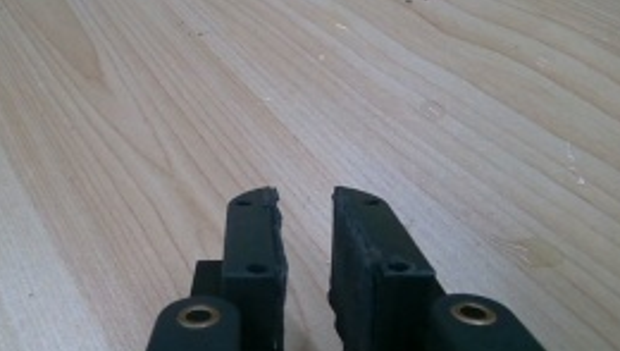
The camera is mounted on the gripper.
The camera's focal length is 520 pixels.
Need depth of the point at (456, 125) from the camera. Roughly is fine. 162 mm
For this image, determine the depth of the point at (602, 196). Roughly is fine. 146 mm
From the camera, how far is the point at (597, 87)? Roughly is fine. 171 mm
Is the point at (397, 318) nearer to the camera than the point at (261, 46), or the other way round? the point at (397, 318)
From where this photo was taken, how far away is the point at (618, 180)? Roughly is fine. 149 mm
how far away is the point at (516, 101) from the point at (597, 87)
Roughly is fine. 26 mm
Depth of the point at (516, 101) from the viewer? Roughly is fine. 168 mm
